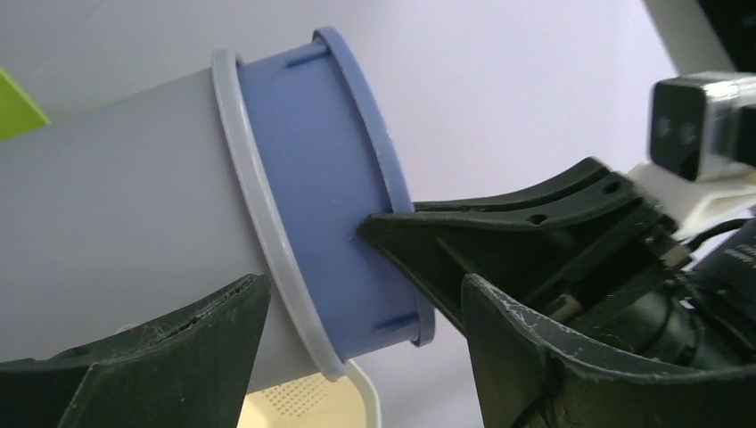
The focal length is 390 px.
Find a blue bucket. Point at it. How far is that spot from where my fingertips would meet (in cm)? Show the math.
Where the fingertips would meet: at (364, 280), depth ≈ 14.8 cm
Blue bucket: at (316, 120), depth ≈ 19.2 cm
Forward = object depth − fingertip depth = 19.2 − 14.8 = 4.4 cm
Right of the fingertips ≈ -2.6 cm
Down from the fingertips ≈ -7.3 cm
Distance = √(forward² + right² + down²) = √(4.4² + (-2.6)² + (-7.3)²) = 8.9 cm
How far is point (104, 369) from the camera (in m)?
0.06
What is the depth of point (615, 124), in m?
0.59
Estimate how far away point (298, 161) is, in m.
0.19
